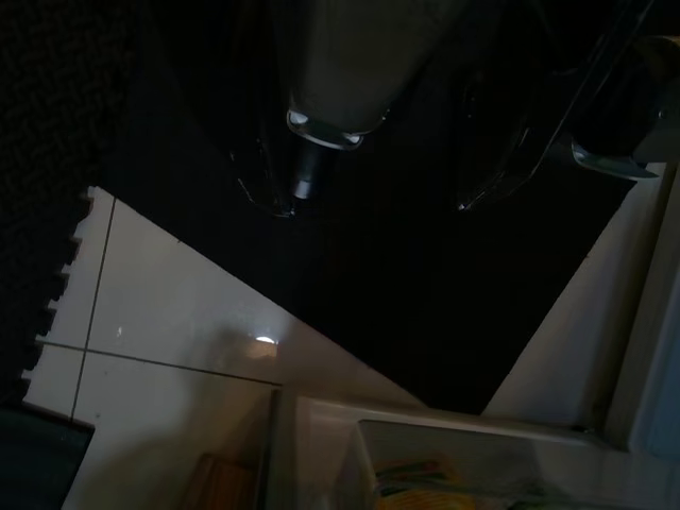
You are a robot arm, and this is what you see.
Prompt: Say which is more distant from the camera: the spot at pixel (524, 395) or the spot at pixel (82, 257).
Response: the spot at pixel (524, 395)

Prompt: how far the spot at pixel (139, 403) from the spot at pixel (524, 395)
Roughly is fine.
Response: 59cm

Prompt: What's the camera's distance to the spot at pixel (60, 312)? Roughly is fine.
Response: 58cm

